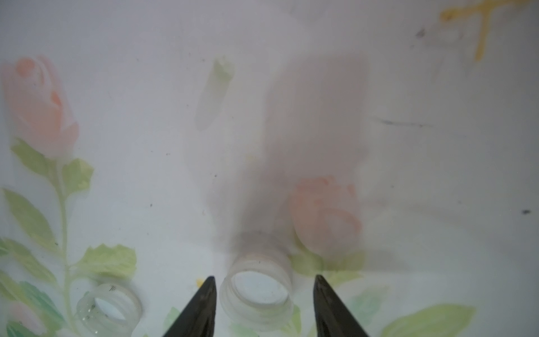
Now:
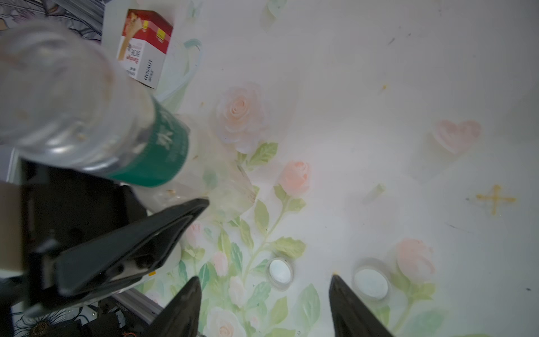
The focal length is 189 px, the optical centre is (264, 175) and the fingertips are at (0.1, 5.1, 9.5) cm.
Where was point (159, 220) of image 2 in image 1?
out of view
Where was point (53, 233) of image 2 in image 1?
out of view
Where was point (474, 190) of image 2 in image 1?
[433, 5]
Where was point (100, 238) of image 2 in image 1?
out of view
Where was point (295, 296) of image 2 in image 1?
[158, 330]
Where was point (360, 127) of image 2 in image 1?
out of view
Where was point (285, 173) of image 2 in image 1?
[14, 107]
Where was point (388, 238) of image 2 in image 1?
[270, 190]
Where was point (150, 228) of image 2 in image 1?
out of view
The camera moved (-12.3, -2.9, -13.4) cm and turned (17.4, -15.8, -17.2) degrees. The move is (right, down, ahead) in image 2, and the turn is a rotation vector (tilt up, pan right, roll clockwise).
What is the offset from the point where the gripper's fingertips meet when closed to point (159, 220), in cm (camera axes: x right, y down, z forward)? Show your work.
Same point in image 1: out of view, so can't triangulate
Depth by eye ≈ 11.0 cm
Right of the camera ≈ -6.1 cm
Down from the camera ≈ 2.4 cm
Offset = (right, down, depth) - fingertips = (-6.1, 2.4, 11.0) - (0.1, 5.1, 9.5) = (-6.2, -2.7, 1.5) cm
Between the fingers? no
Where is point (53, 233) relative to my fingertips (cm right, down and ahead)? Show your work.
Same point in image 1: out of view, so can't triangulate
Depth by eye ≈ 10.5 cm
Right of the camera ≈ -11.8 cm
Down from the camera ≈ 3.0 cm
Offset = (right, down, depth) - fingertips = (-11.8, 3.0, 10.5) - (0.1, 5.1, 9.5) = (-11.9, -2.1, 1.0) cm
Between the fingers? no
